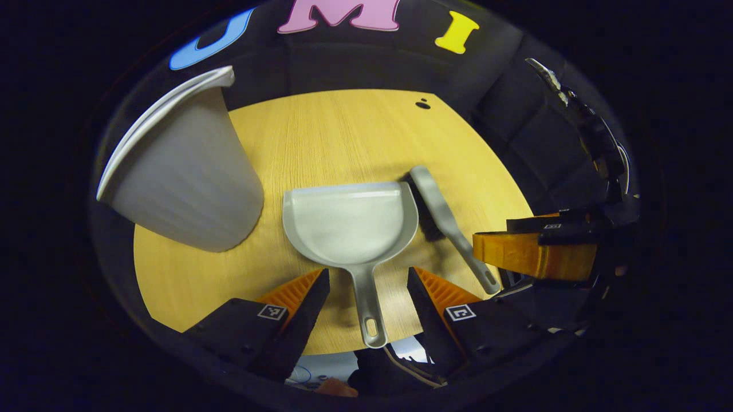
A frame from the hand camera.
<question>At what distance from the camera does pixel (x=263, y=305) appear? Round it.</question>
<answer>0.07 metres.</answer>
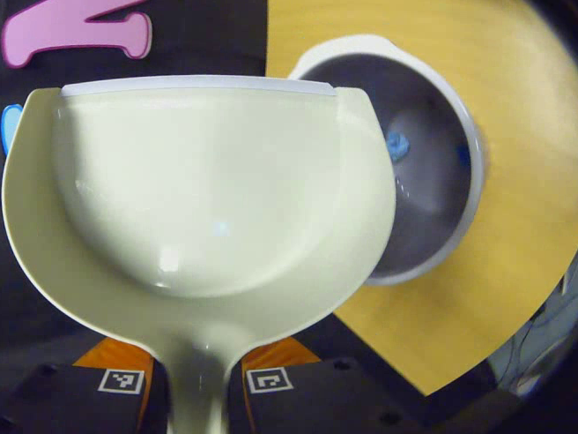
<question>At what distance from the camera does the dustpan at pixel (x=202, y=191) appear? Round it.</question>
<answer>0.12 metres.</answer>
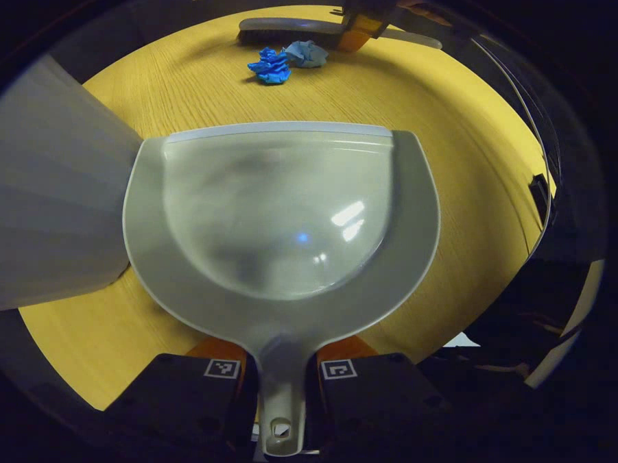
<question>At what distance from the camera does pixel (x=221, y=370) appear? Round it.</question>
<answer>0.06 metres.</answer>
